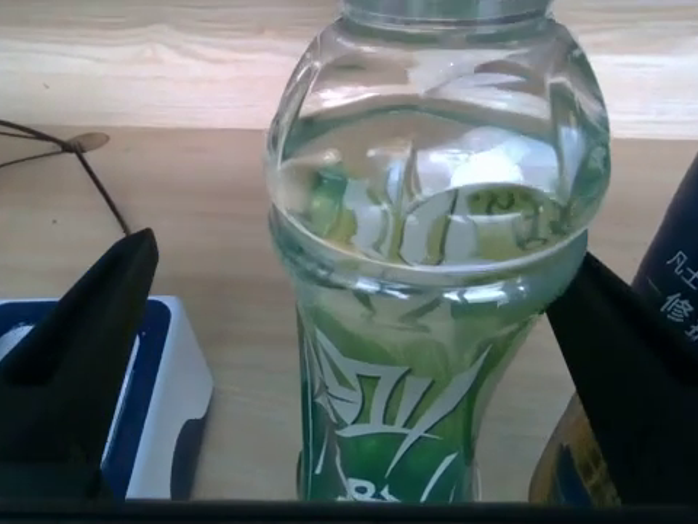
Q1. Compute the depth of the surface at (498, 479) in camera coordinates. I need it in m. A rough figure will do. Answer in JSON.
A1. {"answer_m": 0.22}

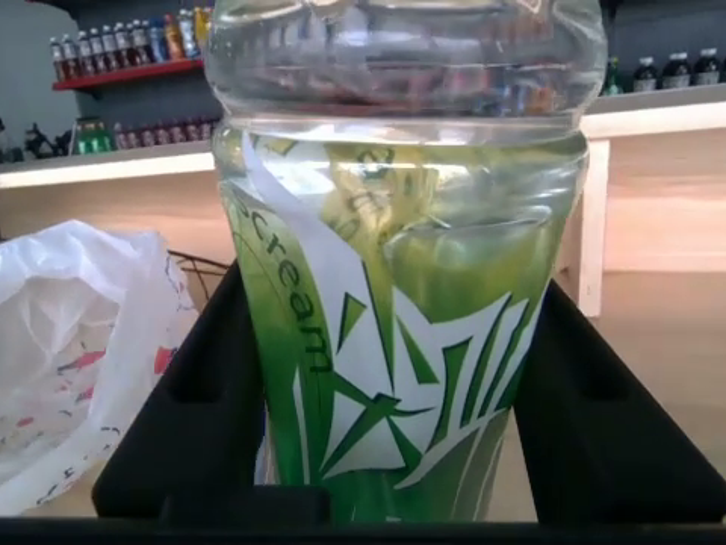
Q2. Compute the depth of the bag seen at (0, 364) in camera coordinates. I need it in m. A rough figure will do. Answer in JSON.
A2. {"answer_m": 0.47}

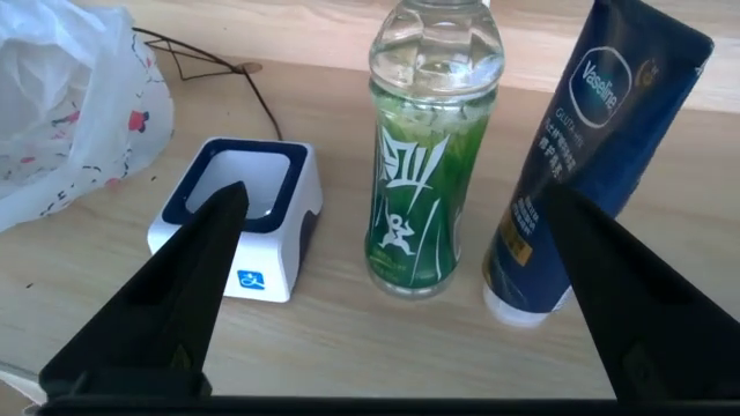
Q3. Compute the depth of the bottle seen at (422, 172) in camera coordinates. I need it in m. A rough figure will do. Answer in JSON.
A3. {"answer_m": 0.20}

